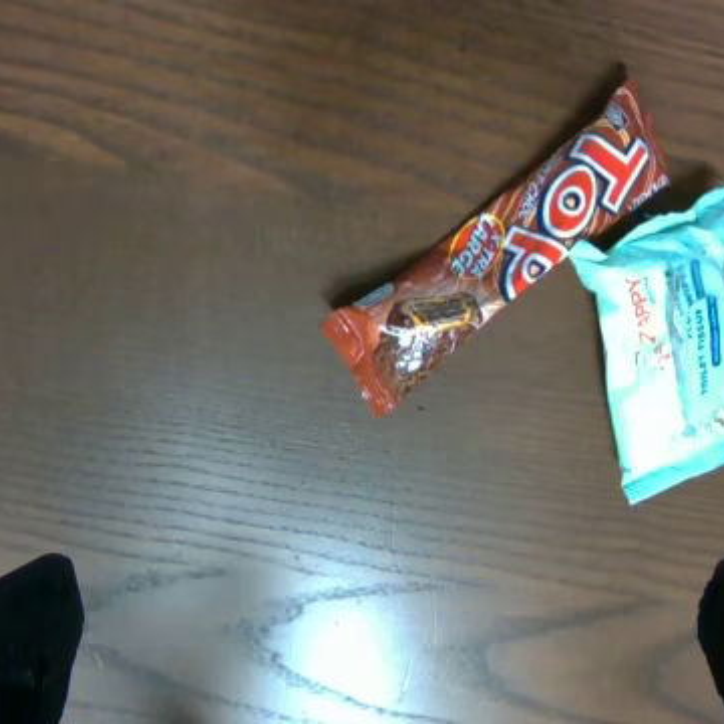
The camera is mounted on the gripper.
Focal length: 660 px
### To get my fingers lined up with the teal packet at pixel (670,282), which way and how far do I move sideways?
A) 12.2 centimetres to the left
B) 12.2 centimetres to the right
B) 12.2 centimetres to the right

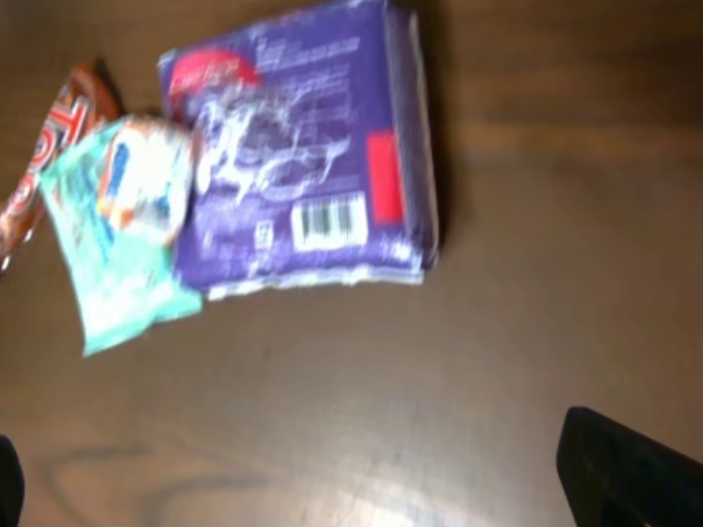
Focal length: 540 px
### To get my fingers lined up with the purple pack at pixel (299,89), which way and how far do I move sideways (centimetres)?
1.0 centimetres to the right

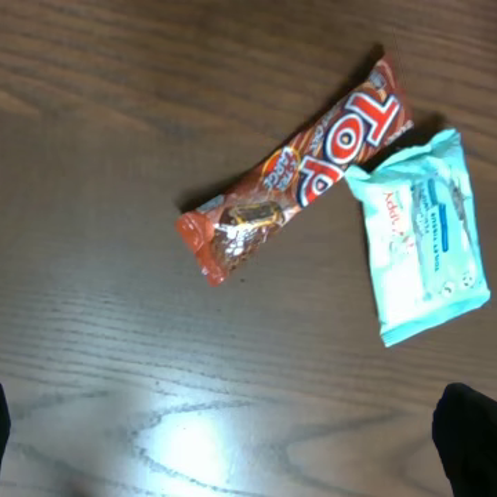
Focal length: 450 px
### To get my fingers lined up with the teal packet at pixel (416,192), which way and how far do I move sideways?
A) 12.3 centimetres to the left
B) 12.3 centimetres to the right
B) 12.3 centimetres to the right

